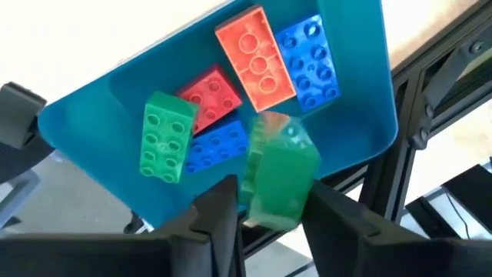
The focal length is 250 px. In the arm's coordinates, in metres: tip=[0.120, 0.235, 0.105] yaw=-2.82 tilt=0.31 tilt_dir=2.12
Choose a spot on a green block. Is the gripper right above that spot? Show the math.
Green block: pixel (280, 173)
Where the gripper would land: (270, 182)
Offset right in the image ≈ 0.000 m
Offset up in the image ≈ 0.021 m
Image right, in the arm's axes = (cos(yaw), sin(yaw)) = (cos(-2.82), sin(-2.82)) = (-0.949, -0.316)
Image up, in the arm's axes = (-sin(yaw), cos(yaw)) = (0.316, -0.949)
Move = offset right · image right + offset up · image up = 0.000 · (-0.949, -0.316) + 0.021 · (0.316, -0.949) = (0.007, -0.020) m
Goal = tip + move = (0.120, 0.235) + (0.007, -0.020) = (0.127, 0.215) m
Distance to move = √(0.007² + (-0.020)²) = 0.021 m
Lined up (within 0.02 m)? 0.021 ≥ 0.02, so no
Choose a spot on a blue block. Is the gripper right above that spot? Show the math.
Blue block: pixel (312, 59)
Where the gripper would land: (270, 182)
Offset right in the image ≈ 0.040 m
Offset up in the image ≈ 0.022 m
Image right, in the arm's axes = (cos(yaw), sin(yaw)) = (cos(-2.82), sin(-2.82)) = (-0.949, -0.316)
Image up, in the arm's axes = (-sin(yaw), cos(yaw)) = (0.316, -0.949)
Move = offset right · image right + offset up · image up = 0.040 · (-0.949, -0.316) + 0.022 · (0.316, -0.949) = (-0.031, -0.034) m
Goal = tip + move = (0.120, 0.235) + (-0.031, -0.034) = (0.089, 0.201) m
Distance to move = √((-0.031)² + (-0.034)²) = 0.046 m
Lined up (within 0.02 m)? 0.046 ≥ 0.02, so no
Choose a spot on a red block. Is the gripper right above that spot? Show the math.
Red block: pixel (205, 97)
Where the gripper would land: (270, 182)
Offset right in the image ≈ -0.034 m
Offset up in the image ≈ -0.003 m
Image right, in the arm's axes = (cos(yaw), sin(yaw)) = (cos(-2.82), sin(-2.82)) = (-0.949, -0.316)
Image up, in the arm's axes = (-sin(yaw), cos(yaw)) = (0.316, -0.949)
Move = offset right · image right + offset up · image up = -0.034 · (-0.949, -0.316) + (-0.003) · (0.316, -0.949) = (0.031, 0.014) m
Goal = tip + move = (0.120, 0.235) + (0.031, 0.014) = (0.151, 0.249) m
Distance to move = √(0.031² + 0.014²) = 0.034 m
Lined up (within 0.02 m)? 0.034 ≥ 0.02, so no
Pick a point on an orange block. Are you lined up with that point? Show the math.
Orange block: pixel (255, 57)
Where the gripper would land: (270, 182)
Offset right in the image ≈ 0.000 m
Offset up in the image ≈ 0.026 m
Image right, in the arm's axes = (cos(yaw), sin(yaw)) = (cos(-2.82), sin(-2.82)) = (-0.949, -0.316)
Image up, in the arm's axes = (-sin(yaw), cos(yaw)) = (0.316, -0.949)
Move = offset right · image right + offset up · image up = 0.000 · (-0.949, -0.316) + 0.026 · (0.316, -0.949) = (0.008, -0.025) m
Goal = tip + move = (0.120, 0.235) + (0.008, -0.025) = (0.128, 0.210) m
Distance to move = √(0.008² + (-0.025)²) = 0.026 m
Lined up (within 0.02 m)? 0.026 ≥ 0.02, so no
